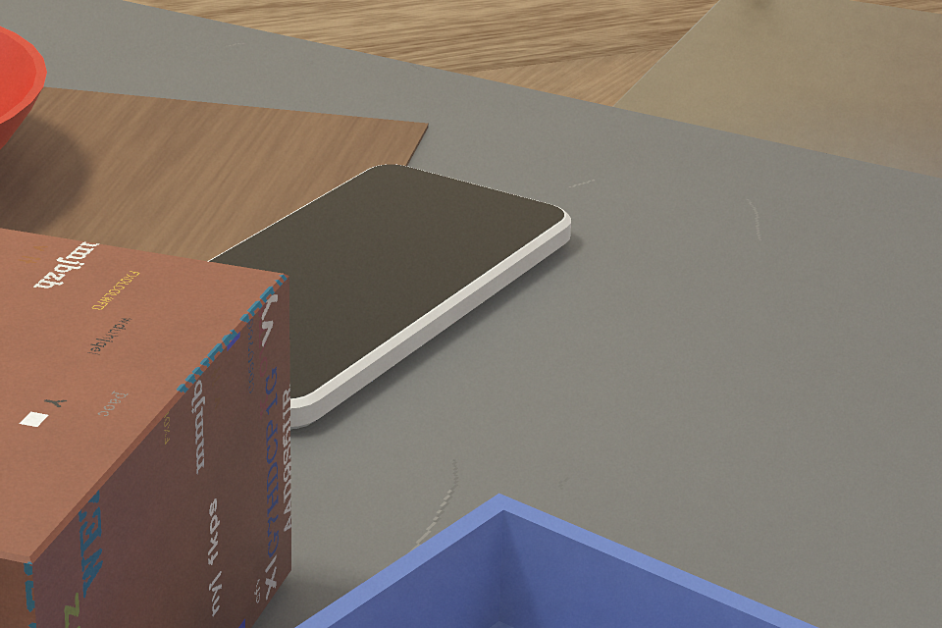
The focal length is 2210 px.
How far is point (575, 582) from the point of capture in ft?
1.445

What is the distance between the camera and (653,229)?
2.116 feet

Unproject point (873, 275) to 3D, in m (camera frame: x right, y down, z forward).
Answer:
(0.113, -0.011, 0.621)

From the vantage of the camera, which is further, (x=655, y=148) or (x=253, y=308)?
(x=655, y=148)

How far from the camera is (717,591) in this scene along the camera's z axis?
0.422m

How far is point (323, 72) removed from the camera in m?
0.754

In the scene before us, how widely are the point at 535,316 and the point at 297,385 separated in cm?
8.5

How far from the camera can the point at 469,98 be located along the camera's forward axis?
735mm

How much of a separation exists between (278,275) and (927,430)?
0.184 metres

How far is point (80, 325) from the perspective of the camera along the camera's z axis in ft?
1.377

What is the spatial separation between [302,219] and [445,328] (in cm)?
6.7

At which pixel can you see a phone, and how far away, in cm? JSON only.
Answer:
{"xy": [391, 271], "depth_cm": 59.2}

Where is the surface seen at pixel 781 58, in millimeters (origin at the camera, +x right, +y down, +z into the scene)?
(280, -230, 1996)

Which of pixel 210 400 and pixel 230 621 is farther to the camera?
pixel 230 621

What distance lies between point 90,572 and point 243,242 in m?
0.243

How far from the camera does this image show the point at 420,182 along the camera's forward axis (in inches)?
25.46

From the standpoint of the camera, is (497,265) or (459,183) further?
(459,183)

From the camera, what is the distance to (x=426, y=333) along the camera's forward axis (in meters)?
0.569
